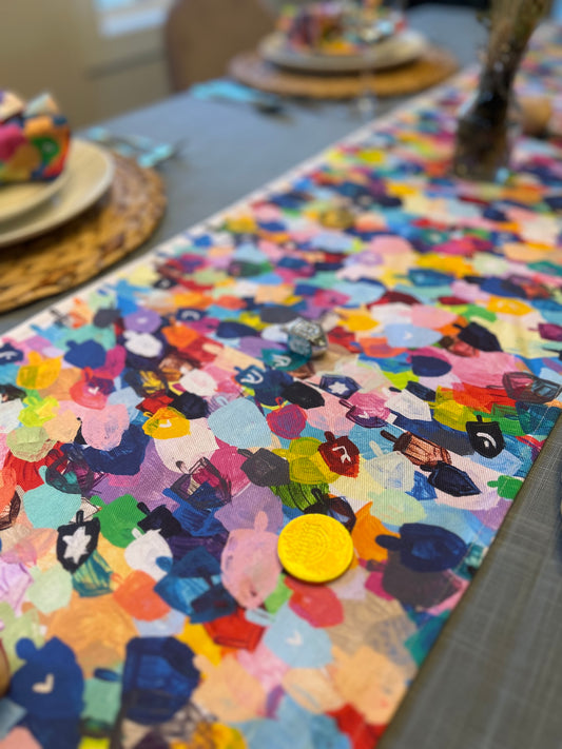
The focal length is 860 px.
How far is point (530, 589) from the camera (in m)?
0.511
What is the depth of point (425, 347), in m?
0.683
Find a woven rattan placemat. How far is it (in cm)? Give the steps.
Pixel: (347, 81)
Opposite edges: (233, 77), (454, 71)
Apparent size = √((454 - 233)² + (77 - 71)²) = 221 px
Physical size ≈ 31.9 cm
Distance from the camera = focal length × physical size / apparent size = 860 × 31.9 / 221 = 124.1 cm
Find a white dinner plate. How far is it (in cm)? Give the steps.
Pixel: (346, 62)
Opposite edges: (262, 56), (426, 47)
Apparent size = √((426 - 262)² + (56 - 47)²) = 164 px
Physical size ≈ 24.1 cm
Distance from the camera = focal length × physical size / apparent size = 860 × 24.1 / 164 = 126.4 cm
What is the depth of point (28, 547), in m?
0.533
